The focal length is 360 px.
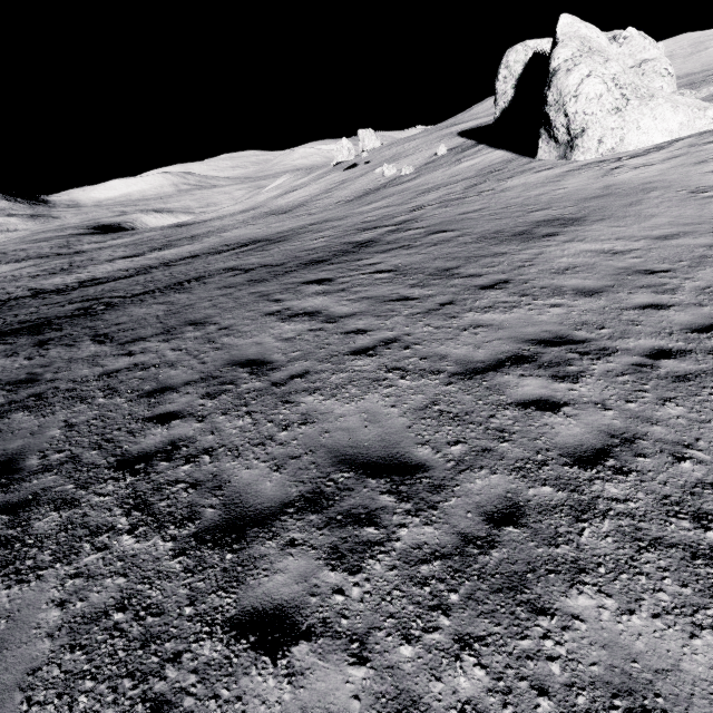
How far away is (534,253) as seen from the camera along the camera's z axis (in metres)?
10.6

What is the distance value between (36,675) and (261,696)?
1.84 metres

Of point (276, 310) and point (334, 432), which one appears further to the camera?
point (276, 310)

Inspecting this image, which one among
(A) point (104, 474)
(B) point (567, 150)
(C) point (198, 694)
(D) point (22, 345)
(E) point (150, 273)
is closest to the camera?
(C) point (198, 694)

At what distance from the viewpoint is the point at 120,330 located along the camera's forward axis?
1128 centimetres

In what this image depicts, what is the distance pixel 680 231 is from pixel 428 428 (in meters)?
10.7

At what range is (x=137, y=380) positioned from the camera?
24.5 ft

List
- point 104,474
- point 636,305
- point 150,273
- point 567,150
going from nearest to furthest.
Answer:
point 104,474
point 636,305
point 567,150
point 150,273

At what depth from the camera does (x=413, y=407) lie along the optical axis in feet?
17.2

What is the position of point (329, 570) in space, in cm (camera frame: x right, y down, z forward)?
(-25, 194, 322)

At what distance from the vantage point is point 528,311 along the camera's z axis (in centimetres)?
752

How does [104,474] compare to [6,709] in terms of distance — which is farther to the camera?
[104,474]

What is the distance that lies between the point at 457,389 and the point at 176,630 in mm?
4328

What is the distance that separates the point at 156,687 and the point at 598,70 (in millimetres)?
28594

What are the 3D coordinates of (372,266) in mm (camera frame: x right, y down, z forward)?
(572, -3178, 12633)

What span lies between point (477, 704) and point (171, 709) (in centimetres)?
210

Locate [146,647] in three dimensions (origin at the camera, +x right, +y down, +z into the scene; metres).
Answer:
(-1.68, 2.33, 2.86)

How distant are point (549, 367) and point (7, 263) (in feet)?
323

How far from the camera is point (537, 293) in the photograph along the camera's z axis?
821 cm

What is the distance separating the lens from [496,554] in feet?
10.4

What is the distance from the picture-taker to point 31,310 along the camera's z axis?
19.3 metres

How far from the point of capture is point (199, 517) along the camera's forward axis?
3961 millimetres

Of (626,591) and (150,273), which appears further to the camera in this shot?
(150,273)
